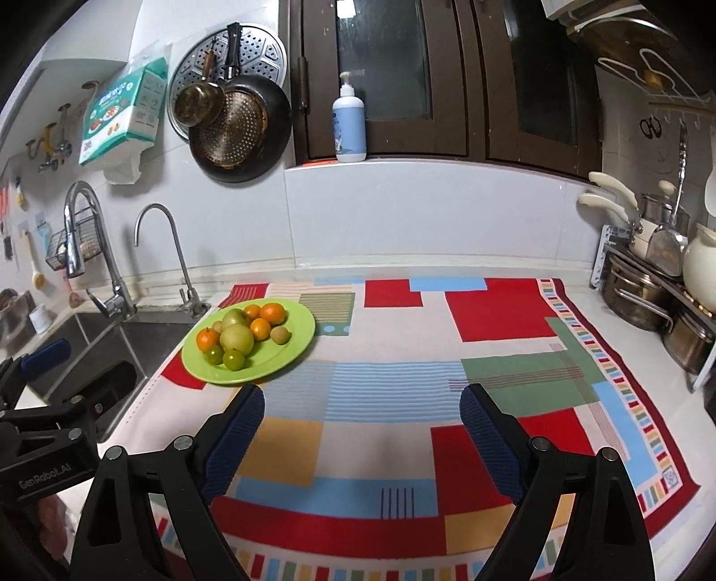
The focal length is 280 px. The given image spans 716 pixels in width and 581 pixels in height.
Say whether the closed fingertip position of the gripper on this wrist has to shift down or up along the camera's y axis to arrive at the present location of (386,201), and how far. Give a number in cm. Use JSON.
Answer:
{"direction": "up", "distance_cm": 24.1}

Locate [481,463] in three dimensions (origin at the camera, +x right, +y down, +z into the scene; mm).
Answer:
(117, 153, 221)

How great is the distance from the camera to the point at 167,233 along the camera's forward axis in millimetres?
546

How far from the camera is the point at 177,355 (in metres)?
0.366

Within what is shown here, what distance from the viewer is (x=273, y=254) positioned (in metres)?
0.569

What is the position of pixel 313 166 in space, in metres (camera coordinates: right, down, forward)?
(-0.093, -0.269, 0.472)

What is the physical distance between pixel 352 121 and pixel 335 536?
1.954 ft

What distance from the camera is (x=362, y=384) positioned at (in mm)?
332

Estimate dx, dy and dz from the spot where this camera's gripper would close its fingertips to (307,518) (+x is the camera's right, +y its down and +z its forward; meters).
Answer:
(-0.049, 0.147, 0.055)

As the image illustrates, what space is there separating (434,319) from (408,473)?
0.277 meters

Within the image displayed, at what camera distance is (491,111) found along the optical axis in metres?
0.435

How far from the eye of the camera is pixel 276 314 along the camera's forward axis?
1.413 ft

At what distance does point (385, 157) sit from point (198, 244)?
18.44 inches

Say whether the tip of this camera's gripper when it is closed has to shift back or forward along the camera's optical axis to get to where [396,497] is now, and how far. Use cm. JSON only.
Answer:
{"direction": "forward", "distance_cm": 7.2}

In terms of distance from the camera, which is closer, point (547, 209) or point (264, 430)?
point (264, 430)

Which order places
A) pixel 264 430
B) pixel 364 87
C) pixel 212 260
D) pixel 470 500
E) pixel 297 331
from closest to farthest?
pixel 470 500, pixel 264 430, pixel 297 331, pixel 364 87, pixel 212 260

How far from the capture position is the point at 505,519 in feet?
0.534

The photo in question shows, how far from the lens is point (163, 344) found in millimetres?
456

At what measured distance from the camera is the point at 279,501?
0.649 ft

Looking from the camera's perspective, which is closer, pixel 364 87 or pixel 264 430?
pixel 264 430

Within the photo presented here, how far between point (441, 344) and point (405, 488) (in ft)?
0.748

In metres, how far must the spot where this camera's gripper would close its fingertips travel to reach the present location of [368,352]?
0.259

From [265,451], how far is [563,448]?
1.056 ft

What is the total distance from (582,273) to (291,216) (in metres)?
0.698

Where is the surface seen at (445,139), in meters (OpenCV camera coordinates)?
(0.175, -0.356, 0.485)

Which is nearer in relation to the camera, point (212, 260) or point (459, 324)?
point (459, 324)

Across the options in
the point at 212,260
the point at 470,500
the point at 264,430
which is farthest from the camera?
the point at 212,260
